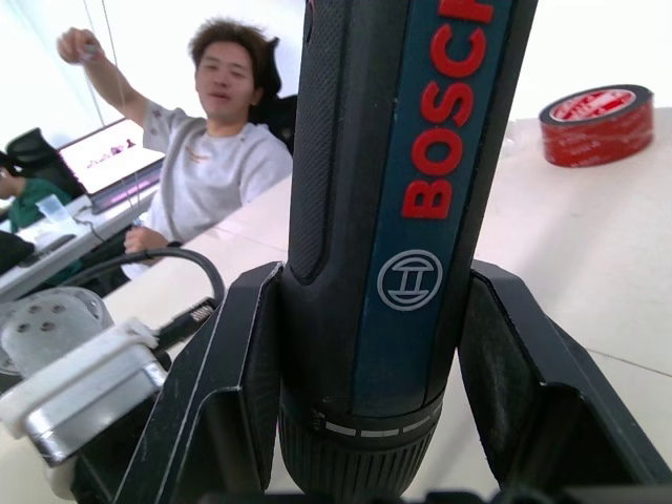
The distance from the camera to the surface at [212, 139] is 43.1 in.
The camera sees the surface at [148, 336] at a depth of 5.1 in.
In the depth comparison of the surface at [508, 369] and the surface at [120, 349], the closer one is the surface at [508, 369].
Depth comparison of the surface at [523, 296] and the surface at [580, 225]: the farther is the surface at [580, 225].
